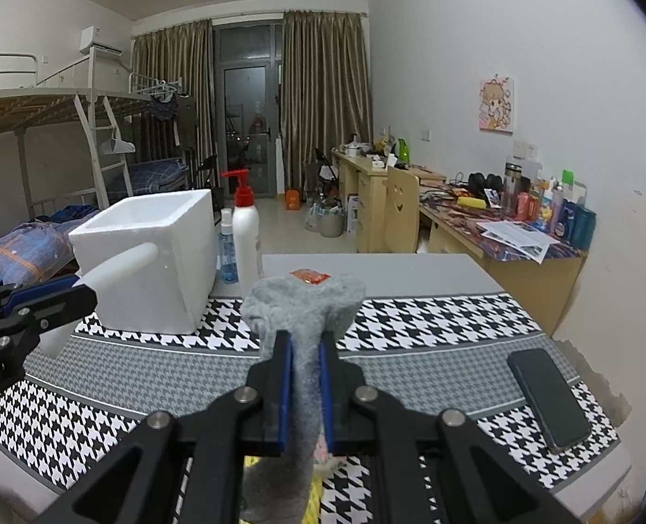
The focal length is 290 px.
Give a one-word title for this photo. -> Dormitory
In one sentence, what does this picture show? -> A black two-jawed gripper holds a grey sock above a table with a black-and-white patterned cover in a dorm-style room.
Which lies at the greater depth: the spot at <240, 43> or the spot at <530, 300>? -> The spot at <240, 43>
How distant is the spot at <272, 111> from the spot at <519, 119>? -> Approx. 3.24 m
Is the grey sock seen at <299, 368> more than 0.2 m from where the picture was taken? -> Nope
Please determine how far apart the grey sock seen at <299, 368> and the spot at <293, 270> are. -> Approx. 0.41 m
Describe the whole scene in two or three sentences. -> In the foreground, black gripper jaws hold a grey piece of fabric over a table with a houndstooth-patterned cover, where a white bin, bottles and a dark phone also sit. Behind it is a room with a metal-framed bunk bed on the left and cluttered wooden desks along the right wall. Long brownish curtains hang on either side of a glass-paneled door at the back.
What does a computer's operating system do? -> It manages the computer's hardware and lets other programs run on it.
